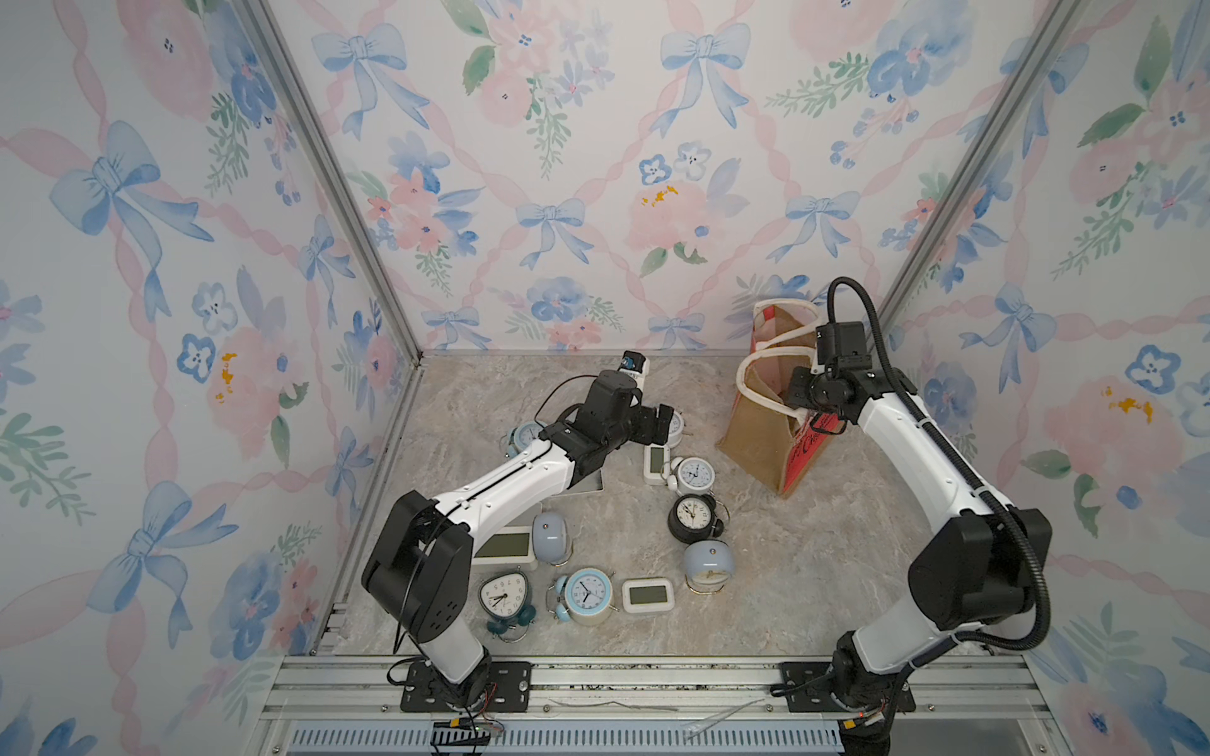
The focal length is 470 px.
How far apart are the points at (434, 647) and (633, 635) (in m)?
0.381
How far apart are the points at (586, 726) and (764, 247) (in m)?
0.976
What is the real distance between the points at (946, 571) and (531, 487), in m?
0.436
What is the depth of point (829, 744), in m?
0.715
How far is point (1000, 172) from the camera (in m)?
0.838
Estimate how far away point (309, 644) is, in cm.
84.7
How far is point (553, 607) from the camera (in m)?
0.811
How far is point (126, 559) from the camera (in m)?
0.517
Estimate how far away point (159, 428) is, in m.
0.548
